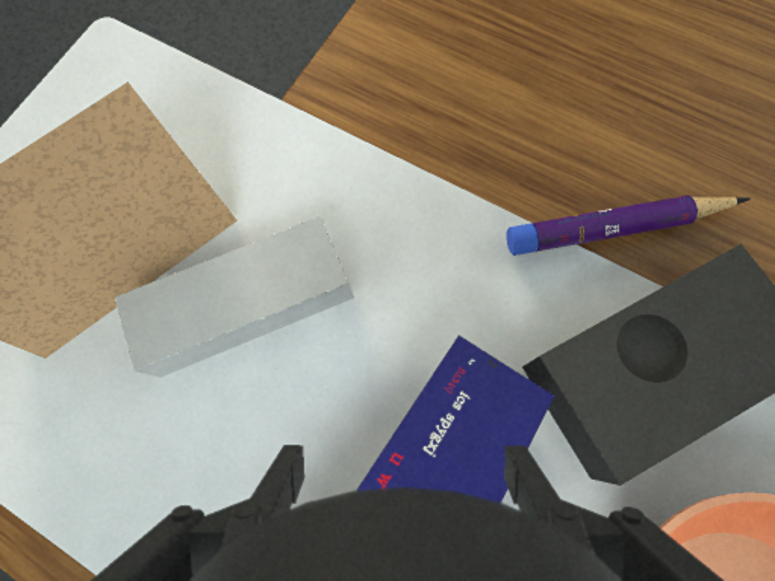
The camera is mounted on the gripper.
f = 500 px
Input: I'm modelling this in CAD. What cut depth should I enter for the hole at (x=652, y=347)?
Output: 0.3 in
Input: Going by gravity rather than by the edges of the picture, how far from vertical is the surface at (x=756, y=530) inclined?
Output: 45°
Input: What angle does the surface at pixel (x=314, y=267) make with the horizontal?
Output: 0°
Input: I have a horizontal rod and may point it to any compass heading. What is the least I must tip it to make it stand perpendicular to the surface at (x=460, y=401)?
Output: 74°
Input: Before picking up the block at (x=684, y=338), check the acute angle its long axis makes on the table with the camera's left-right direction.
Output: 28°
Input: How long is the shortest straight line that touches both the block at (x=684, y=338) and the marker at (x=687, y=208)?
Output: 0.9 in
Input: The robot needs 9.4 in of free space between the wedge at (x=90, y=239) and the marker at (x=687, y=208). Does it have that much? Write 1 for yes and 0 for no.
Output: 0
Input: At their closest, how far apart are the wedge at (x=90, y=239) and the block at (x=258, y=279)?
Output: 0.4 in
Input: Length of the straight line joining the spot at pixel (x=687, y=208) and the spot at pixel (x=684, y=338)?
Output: 3.1 in
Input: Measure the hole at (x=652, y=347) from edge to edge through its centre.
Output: 1.2 in
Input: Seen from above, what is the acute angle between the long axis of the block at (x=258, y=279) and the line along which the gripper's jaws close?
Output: 23°
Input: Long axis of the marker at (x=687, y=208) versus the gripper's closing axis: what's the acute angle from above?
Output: 10°
